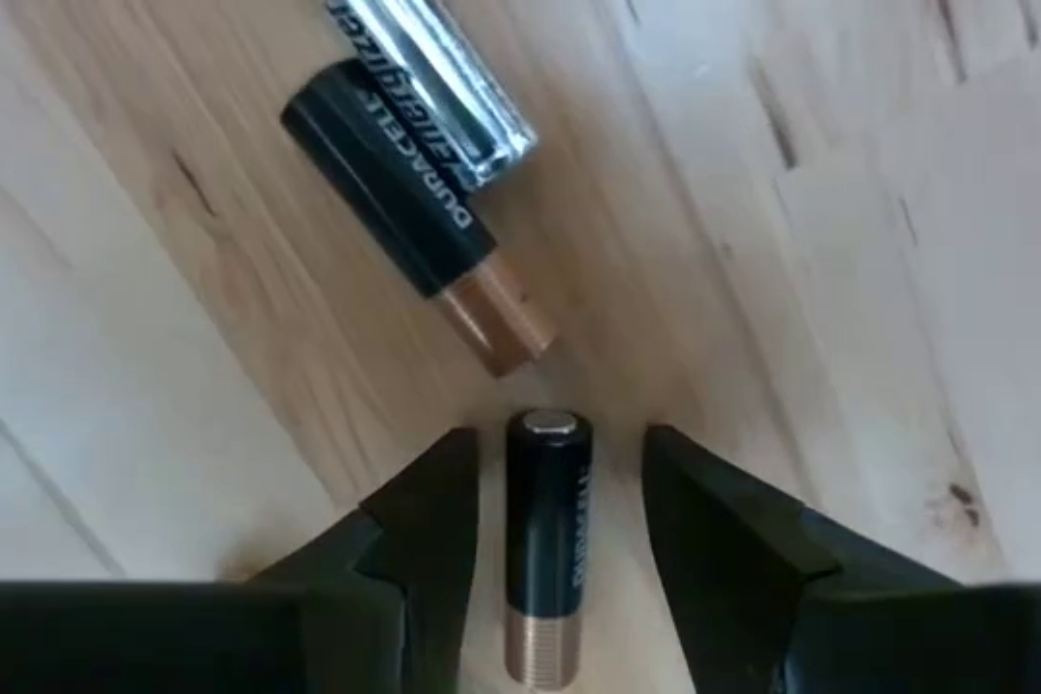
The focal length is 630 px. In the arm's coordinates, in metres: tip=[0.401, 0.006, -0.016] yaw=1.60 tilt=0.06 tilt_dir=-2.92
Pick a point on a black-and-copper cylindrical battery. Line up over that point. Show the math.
Black-and-copper cylindrical battery: at (546, 540)
Where the gripper would land: (559, 459)
Offset right in the image ≈ -0.003 m
Offset up in the image ≈ -0.004 m
Image right, in the arm's axes = (cos(yaw), sin(yaw)) = (cos(1.60), sin(1.60)) = (-0.029, 1.000)
Image up, in the arm's axes = (-sin(yaw), cos(yaw)) = (-1.000, -0.029)
Move = offset right × image right + offset up × image up = -0.003 × (-0.029, 1.000) + (-0.004) × (-1.000, -0.029) = (0.004, -0.003) m
Goal = tip + move = (0.401, 0.006) + (0.004, -0.003) = (0.405, 0.003) m
Length of the move = √(0.004² + (-0.003)²) = 0.005 m
Lined up to begin with (within 0.02 m)? 0.005 < 0.02, so yes
